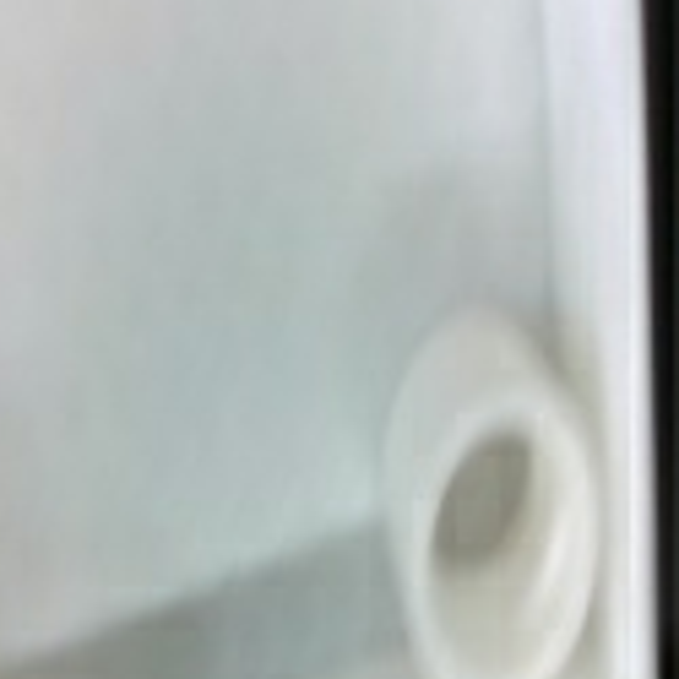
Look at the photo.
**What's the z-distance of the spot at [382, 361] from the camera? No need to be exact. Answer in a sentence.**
The camera is 171 mm from the spot at [382, 361].

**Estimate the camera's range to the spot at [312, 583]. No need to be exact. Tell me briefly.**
About 176 mm from the camera.

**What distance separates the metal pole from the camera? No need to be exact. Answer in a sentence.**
I can't tell, because I don't see any metal pole.

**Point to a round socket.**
[491, 513]

